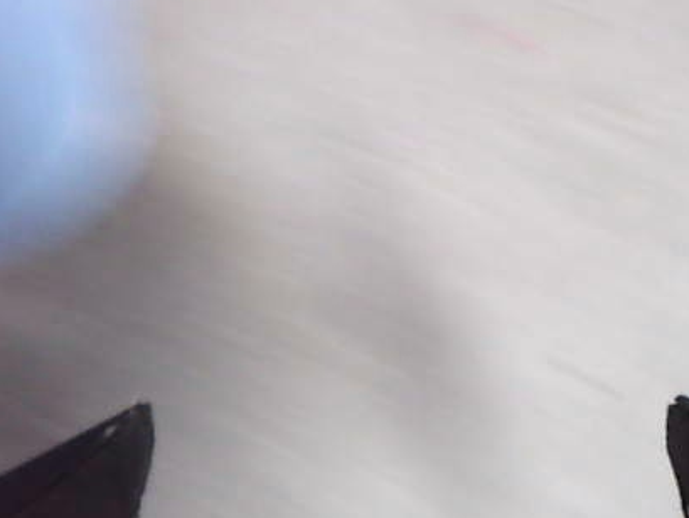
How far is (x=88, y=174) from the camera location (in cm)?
23.3

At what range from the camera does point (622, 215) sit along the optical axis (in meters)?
0.283

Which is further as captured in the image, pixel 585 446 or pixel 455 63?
pixel 455 63

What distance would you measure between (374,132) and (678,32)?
6.27 inches

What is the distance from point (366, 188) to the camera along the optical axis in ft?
0.843

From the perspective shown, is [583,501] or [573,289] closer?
[583,501]

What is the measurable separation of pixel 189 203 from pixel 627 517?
17.1 cm

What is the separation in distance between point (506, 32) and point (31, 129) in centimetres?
19.3

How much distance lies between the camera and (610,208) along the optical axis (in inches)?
11.14

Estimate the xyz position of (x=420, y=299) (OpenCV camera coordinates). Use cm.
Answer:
(2.5, 1.3, 24.7)

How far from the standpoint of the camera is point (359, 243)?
0.249 meters

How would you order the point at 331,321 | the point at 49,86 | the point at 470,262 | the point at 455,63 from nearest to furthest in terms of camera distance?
the point at 49,86 → the point at 331,321 → the point at 470,262 → the point at 455,63

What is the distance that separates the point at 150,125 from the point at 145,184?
0.069 ft

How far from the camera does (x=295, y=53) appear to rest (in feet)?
0.884

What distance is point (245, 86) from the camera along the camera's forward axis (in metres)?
0.259

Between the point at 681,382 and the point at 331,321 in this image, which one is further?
the point at 681,382

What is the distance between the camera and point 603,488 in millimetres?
241

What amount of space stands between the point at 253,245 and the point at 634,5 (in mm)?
206

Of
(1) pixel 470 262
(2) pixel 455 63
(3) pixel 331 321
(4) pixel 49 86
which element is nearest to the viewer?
(4) pixel 49 86

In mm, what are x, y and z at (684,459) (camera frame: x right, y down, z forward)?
(56, 33, 121)

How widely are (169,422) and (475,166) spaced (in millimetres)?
136

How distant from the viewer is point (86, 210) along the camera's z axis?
229 mm

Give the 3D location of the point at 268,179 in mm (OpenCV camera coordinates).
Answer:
(-24, -25, 248)
